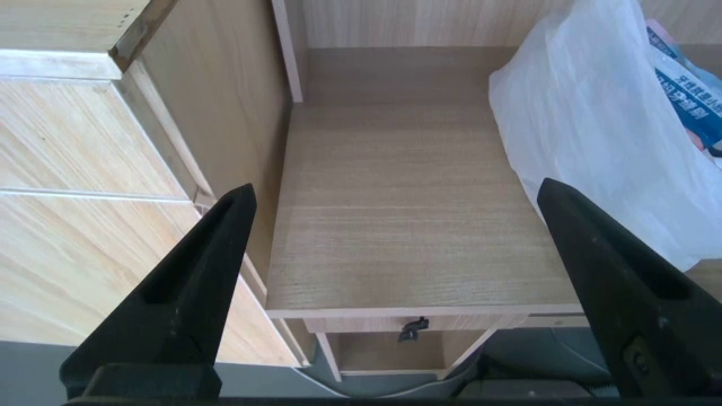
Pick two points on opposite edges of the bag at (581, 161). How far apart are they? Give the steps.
Physical size: about 16.5 cm
Endpoints: (524, 190), (676, 115)
Size in the image = sqrt((676 - 524)^2 + (190 - 115)^2) = 169 px
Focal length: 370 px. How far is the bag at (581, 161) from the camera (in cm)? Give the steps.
Distance from the camera = focal length * physical size / size in the image = 370 * 16.5 / 169 = 36.1 cm
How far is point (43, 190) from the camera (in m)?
0.323
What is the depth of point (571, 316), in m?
0.464
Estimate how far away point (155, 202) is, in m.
0.326
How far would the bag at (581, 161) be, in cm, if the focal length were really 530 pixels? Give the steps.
Distance from the camera = focal length * physical size / size in the image = 530 * 16.5 / 169 = 51.7 cm
